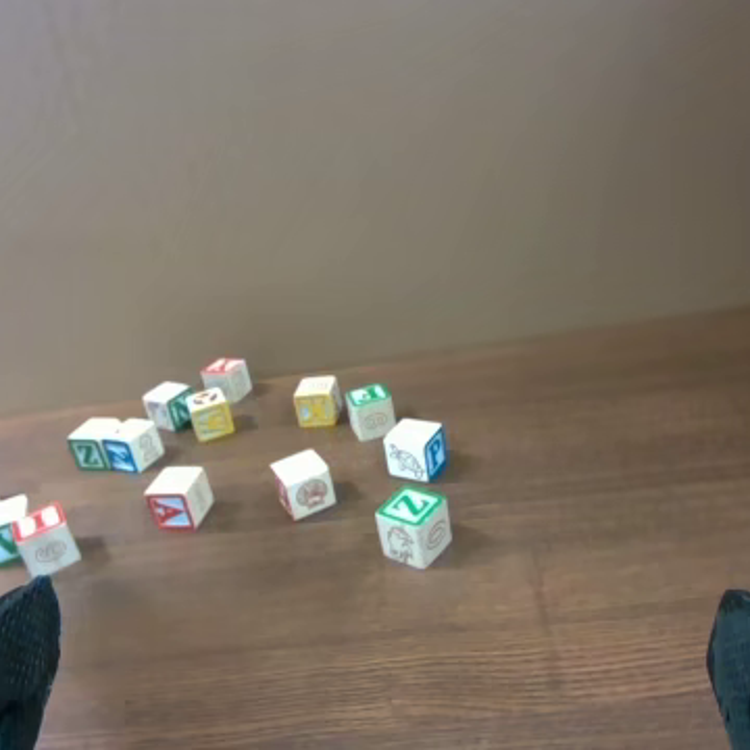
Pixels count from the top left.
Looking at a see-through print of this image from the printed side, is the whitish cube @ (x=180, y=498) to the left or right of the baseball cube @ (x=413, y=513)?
left
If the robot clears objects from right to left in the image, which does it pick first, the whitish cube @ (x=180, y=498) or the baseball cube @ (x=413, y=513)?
the baseball cube
